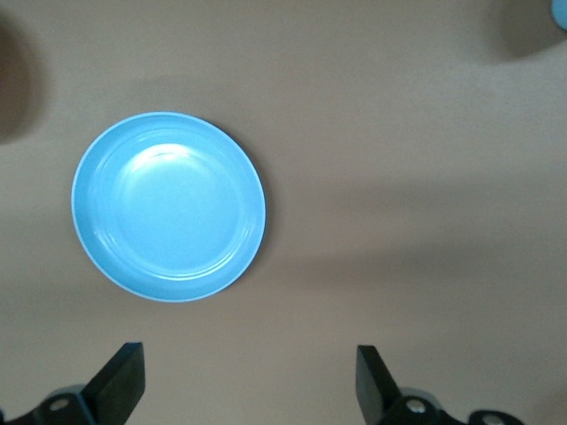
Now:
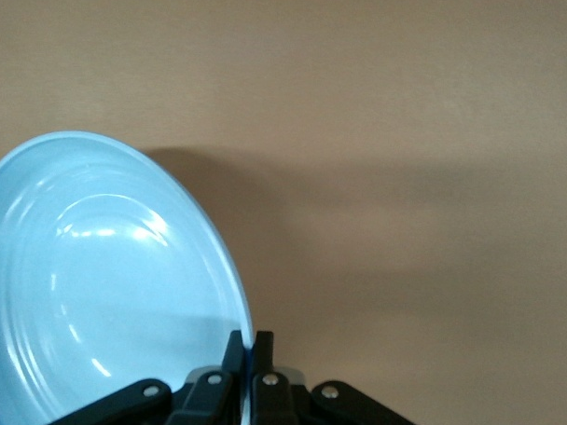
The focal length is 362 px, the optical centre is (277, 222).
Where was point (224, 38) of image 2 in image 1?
[220, 19]
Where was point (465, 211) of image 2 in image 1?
[389, 125]
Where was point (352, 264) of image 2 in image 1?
[316, 167]
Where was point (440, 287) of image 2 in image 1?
[378, 181]
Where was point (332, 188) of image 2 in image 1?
[298, 115]
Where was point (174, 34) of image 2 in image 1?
[188, 19]
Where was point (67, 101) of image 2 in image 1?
[121, 67]
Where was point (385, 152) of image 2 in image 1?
[331, 88]
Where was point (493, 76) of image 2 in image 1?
[398, 33]
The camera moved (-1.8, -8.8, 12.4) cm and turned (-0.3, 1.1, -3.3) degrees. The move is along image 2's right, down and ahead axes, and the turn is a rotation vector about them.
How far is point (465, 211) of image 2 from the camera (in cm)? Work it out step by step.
Same point in image 1: (389, 125)
Lens distortion: small
Corrected for the turn = (389, 125) rotated by (0.3, -1.1, 3.3) degrees = (387, 130)
Shift in y = 130 - 211 = -81 px
Pixels from centre = 130 - 222 = -92 px
Depth = (focal length · move down - pixels from centre · move ahead) / shift = (362 · (-8.8) - (-92) · 12.4) / (-81) = (-3185.6 - (-1140.8)) / (-81) = -2044.8 / (-81) = 25.2 cm
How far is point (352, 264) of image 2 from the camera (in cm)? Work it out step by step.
Same point in image 1: (316, 167)
Lens distortion: small
Corrected for the turn = (316, 167) rotated by (0.3, -1.1, 3.3) degrees = (312, 167)
Shift in y = 167 - 264 = -97 px
Pixels from centre = 167 - 222 = -55 px
Depth = (focal length · move down - pixels from centre · move ahead) / shift = (362 · (-8.8) - (-55) · 12.4) / (-97) = (-3185.6 - (-682)) / (-97) = -2503.6 / (-97) = 25.8 cm
